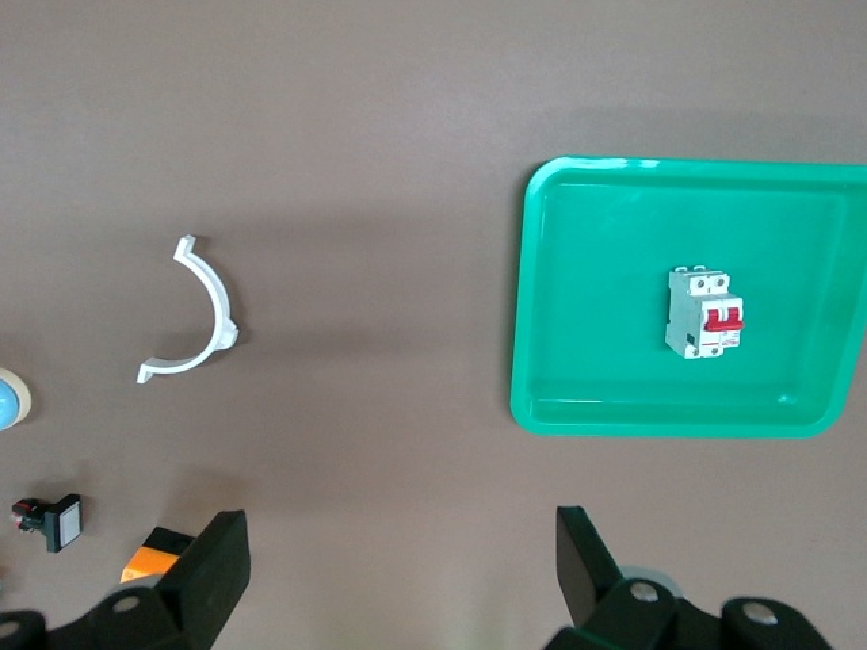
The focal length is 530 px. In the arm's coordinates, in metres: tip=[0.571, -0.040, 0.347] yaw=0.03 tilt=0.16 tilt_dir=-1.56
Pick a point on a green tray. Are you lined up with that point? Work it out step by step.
Green tray: pixel (610, 222)
Going straight down, the gripper lands at: (422, 290)
Offset right in the picture: about 0.176 m
Offset up in the picture: about 0.062 m
Picture right, in the arm's axes = (cos(yaw), sin(yaw)) = (cos(0.03), sin(0.03)) = (1.000, 0.030)
Picture up, in the arm's axes = (-sin(yaw), cos(yaw)) = (-0.030, 1.000)
Move = offset right * picture right + offset up * picture up = 0.176 * (1.000, 0.030) + 0.062 * (-0.030, 1.000) = (0.174, 0.067) m
Target = tip + move = (0.571, -0.040) + (0.174, 0.067) = (0.745, 0.027) m
Length of the move = sqrt(0.174^2 + 0.067^2) = 0.186 m
Lined up (within 0.02 m)? 0.186 >= 0.02, so no
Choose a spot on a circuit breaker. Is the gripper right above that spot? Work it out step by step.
Circuit breaker: pixel (706, 314)
Going straight down, the gripper lands at: (422, 290)
Offset right in the picture: about 0.243 m
Offset up in the picture: about -0.011 m
Picture right, in the arm's axes = (cos(yaw), sin(yaw)) = (cos(0.03), sin(0.03)) = (1.000, 0.030)
Picture up, in the arm's axes = (-sin(yaw), cos(yaw)) = (-0.030, 1.000)
Move = offset right * picture right + offset up * picture up = 0.243 * (1.000, 0.030) + (-0.011) * (-0.030, 1.000) = (0.243, -0.004) m
Target = tip + move = (0.571, -0.040) + (0.243, -0.004) = (0.814, -0.044) m
Length of the move = sqrt(0.243^2 + (-0.004)^2) = 0.243 m
Lined up (within 0.02 m)? 0.243 >= 0.02, so no
